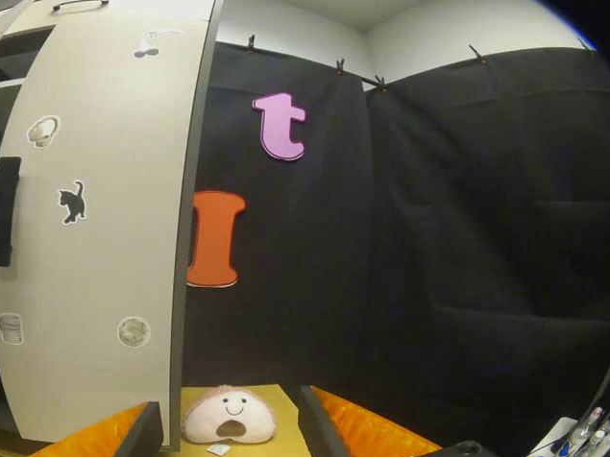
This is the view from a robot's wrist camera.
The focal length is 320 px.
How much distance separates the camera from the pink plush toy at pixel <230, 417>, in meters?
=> 0.546
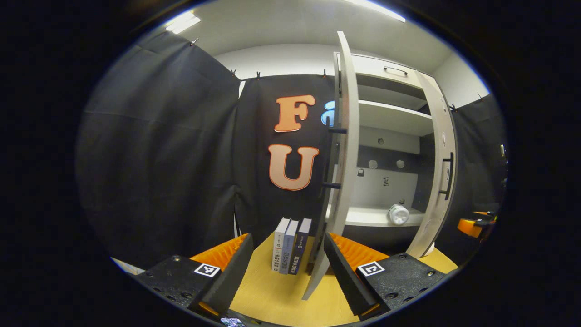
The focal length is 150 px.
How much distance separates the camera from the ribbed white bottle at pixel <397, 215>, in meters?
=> 0.337
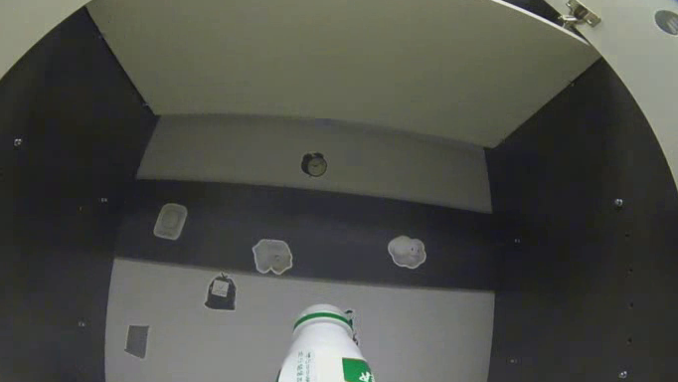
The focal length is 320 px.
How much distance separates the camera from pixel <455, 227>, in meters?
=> 0.400
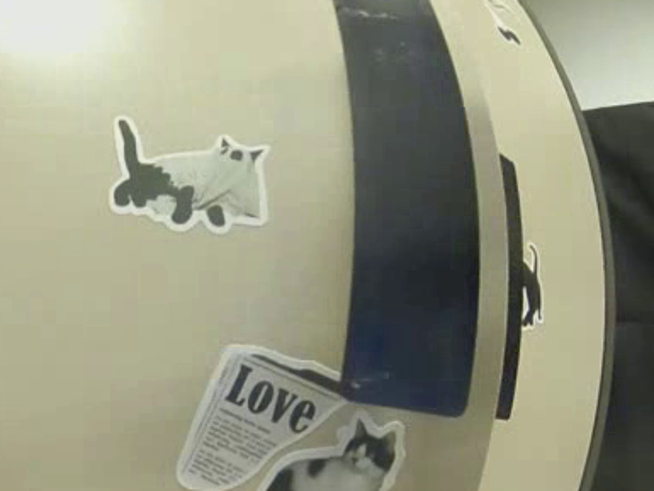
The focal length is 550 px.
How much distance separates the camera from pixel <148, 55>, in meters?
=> 0.228
